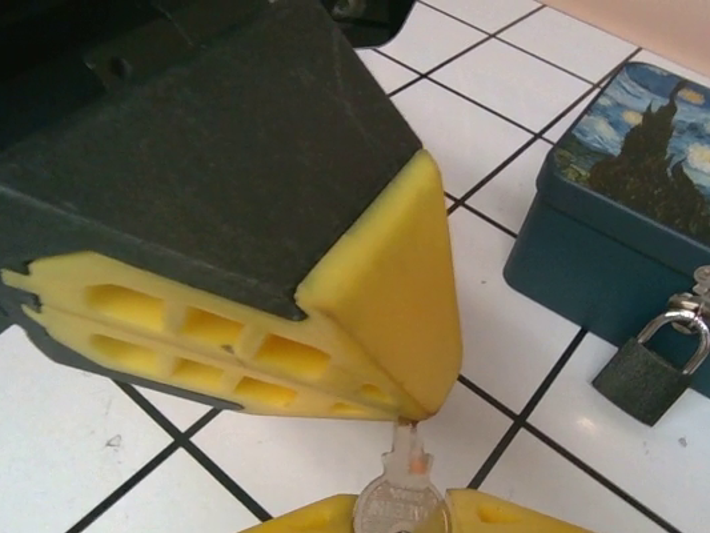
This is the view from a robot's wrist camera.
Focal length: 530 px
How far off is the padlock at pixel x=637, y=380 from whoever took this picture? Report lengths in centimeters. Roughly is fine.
23 centimeters
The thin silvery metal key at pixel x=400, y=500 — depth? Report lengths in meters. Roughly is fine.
0.08 meters
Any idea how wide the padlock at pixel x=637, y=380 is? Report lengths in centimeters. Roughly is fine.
3 centimeters
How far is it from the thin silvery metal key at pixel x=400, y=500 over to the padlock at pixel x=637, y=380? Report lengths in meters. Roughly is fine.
0.18 meters
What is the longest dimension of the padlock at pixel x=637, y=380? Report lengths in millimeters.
50 millimeters
